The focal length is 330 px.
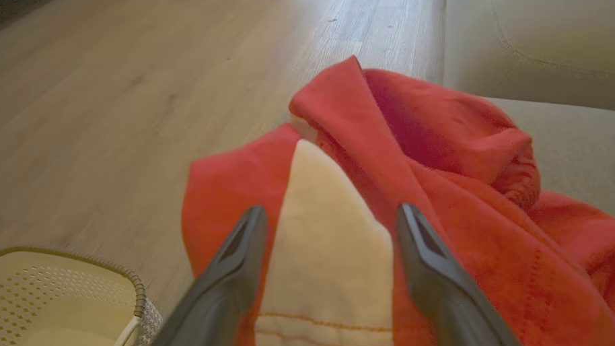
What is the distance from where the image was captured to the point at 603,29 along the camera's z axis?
448 mm

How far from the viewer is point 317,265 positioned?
97 millimetres

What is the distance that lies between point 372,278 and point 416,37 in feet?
4.25

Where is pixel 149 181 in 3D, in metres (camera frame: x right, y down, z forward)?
(-0.379, 0.021, 0.816)

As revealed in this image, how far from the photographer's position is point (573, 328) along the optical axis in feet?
0.35

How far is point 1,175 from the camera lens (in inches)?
33.84

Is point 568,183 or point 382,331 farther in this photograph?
point 568,183

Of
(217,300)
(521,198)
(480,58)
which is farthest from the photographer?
(480,58)

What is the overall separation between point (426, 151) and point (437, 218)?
0.04 meters

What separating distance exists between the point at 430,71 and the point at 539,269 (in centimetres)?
105.2

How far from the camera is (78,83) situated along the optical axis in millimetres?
1129

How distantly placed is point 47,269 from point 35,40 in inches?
49.81

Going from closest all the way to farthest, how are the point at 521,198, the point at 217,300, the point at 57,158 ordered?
the point at 217,300
the point at 521,198
the point at 57,158

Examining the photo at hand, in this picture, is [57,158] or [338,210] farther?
[57,158]

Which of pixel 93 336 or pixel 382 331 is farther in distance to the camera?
pixel 93 336

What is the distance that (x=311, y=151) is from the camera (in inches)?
4.83

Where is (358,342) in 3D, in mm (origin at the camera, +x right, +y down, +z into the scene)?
(13, 44, 83)

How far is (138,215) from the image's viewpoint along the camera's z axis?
74.9 centimetres

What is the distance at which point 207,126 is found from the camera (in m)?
0.94

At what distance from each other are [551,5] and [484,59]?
0.464 ft

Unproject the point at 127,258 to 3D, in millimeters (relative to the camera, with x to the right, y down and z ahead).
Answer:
(-363, 173, 677)

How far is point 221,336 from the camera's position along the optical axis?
7.0cm

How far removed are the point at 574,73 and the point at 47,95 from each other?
137.9cm
